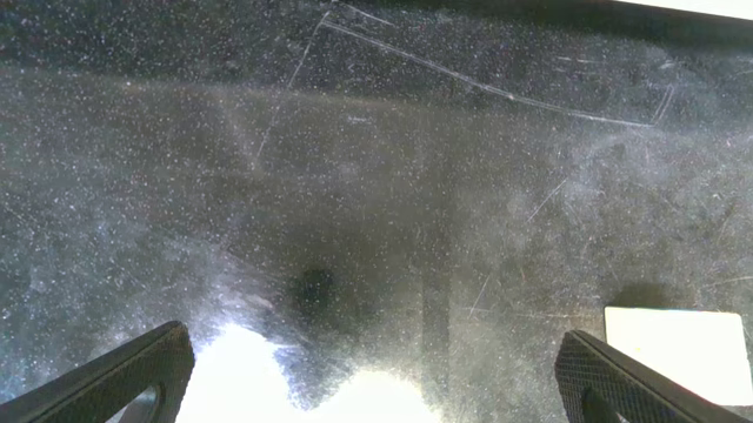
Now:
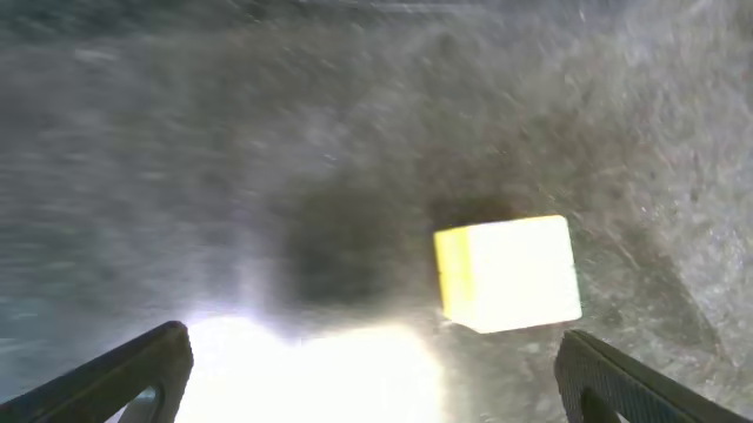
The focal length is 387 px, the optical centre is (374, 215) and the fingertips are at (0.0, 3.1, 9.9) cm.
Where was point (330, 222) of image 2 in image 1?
[522, 284]
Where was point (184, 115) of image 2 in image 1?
[418, 178]
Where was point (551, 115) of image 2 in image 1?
[700, 222]
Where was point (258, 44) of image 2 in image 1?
[478, 129]
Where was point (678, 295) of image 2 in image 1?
out of view
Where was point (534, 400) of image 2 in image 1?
out of view
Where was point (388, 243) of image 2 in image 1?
[566, 310]
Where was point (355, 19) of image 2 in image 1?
[553, 122]
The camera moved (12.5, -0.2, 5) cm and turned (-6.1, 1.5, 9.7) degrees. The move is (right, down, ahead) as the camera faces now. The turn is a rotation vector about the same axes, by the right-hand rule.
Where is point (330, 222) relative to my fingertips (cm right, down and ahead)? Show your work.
Same point in image 1: (522, 284)
Lens distortion: small
With the camera's turn undone = (522, 284) rotated by (6.1, -1.5, -9.7) degrees = (515, 217)
Shift in x = 515 - 330 = 185 px
Pixels from centre = 515 - 374 = 141 px
Depth = (focal length * move right - pixels from centre * move ahead) / shift = (387 * 12.5 - 141 * 5) / 185 = (4837.5 - 705) / 185 = 4132.5 / 185 = 22.3 cm
Right of the camera = (x - centre x) * depth / focal length = (330 - 374) * 22.3 / 387 = -2.5 cm
Down from the camera = (y - centre y) * depth / focal length = (222 - 215) * 22.3 / 387 = 0.4 cm
From the fingertips = (right, down, depth) - fingertips = (-2.5, 0.4, 22.3) - (0.0, 3.1, 9.9) = (-2.5, -2.7, 12.4) cm
Would the fingertips close on that exact spot? no
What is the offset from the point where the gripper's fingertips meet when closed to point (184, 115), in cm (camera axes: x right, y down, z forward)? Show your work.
Same point in image 1: (418, 178)
Lens distortion: small
With the camera's turn undone = (418, 178) rotated by (6.1, -1.5, -9.7) degrees = (398, 130)
Shift in x = 398 - 184 = 214 px
Pixels from centre = 398 - 374 = 24 px
Depth = (focal length * move right - pixels from centre * move ahead) / shift = (387 * 12.5 - 24 * 5) / 214 = (4837.5 - 120) / 214 = 4717.5 / 214 = 22.0 cm
Right of the camera = (x - centre x) * depth / focal length = (184 - 374) * 22.0 / 387 = -10.8 cm
Down from the camera = (y - centre y) * depth / focal length = (115 - 215) * 22.0 / 387 = -5.7 cm
From the fingertips = (right, down, depth) - fingertips = (-10.8, -5.7, 22.0) - (0.0, 3.1, 9.9) = (-10.8, -8.8, 12.1) cm
Would the fingertips close on that exact spot? no
